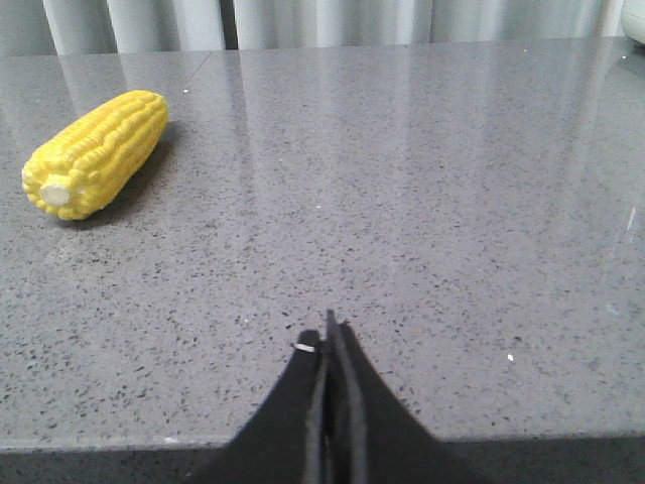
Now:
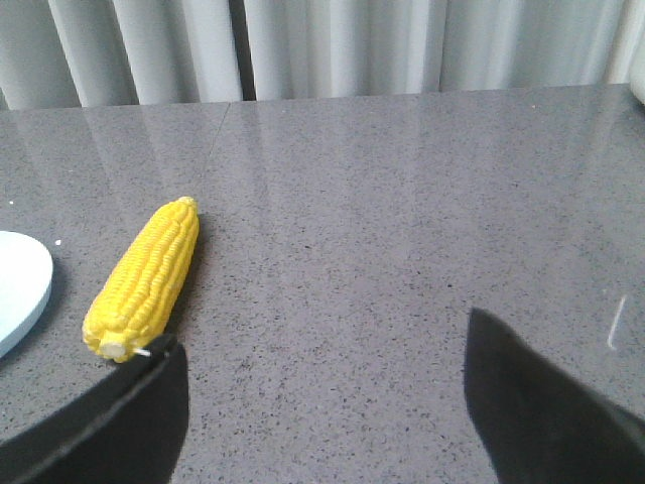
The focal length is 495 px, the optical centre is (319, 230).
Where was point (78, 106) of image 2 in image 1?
[53, 54]
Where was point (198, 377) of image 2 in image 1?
[155, 235]
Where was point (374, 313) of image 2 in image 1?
[358, 187]
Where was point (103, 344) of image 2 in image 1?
[44, 187]
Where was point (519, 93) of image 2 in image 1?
[510, 43]
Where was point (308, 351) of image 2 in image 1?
[283, 214]
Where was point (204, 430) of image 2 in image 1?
[157, 274]
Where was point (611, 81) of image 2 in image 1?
[602, 34]
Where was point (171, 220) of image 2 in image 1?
[136, 98]
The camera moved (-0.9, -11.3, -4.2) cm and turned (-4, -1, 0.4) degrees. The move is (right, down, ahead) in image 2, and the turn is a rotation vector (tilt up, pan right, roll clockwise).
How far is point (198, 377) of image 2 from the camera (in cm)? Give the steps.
Match in image 1: (155, 235)
Lens distortion: small
With the camera's turn undone = (155, 235) rotated by (4, 1, -0.4) degrees = (164, 202)
Parallax in y = 202 - 377 = -175 px
Pixels from centre = 202 - 230 = -28 px
Depth = (focal length * move down - pixels from centre * move ahead) / parallax = (495 * (-11.3) - (-28) * (-4.2)) / (-175) = (-5593.5 - 117.6) / (-175) = -5711.1 / (-175) = 32.6 cm
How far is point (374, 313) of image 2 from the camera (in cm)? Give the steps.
Match in image 1: (358, 187)
Lens distortion: small
With the camera's turn undone = (358, 187) rotated by (4, 1, -0.4) degrees = (367, 152)
Parallax in y = 152 - 313 = -161 px
Pixels from centre = 152 - 230 = -78 px
Depth = (focal length * move down - pixels from centre * move ahead) / parallax = (495 * (-11.3) - (-78) * (-4.2)) / (-161) = (-5593.5 - 327.6) / (-161) = -5921.1 / (-161) = 36.8 cm
